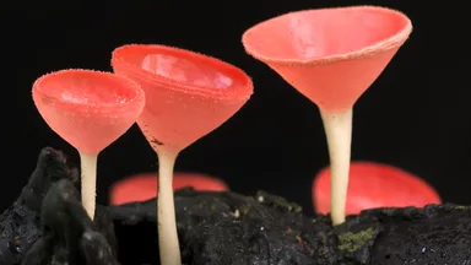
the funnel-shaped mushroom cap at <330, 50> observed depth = 20.4 cm
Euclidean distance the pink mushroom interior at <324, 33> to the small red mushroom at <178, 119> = 3.6 cm
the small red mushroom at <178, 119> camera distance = 17.9 cm
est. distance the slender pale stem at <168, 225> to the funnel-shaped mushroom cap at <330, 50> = 3.9 cm
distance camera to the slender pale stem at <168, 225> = 18.6 cm
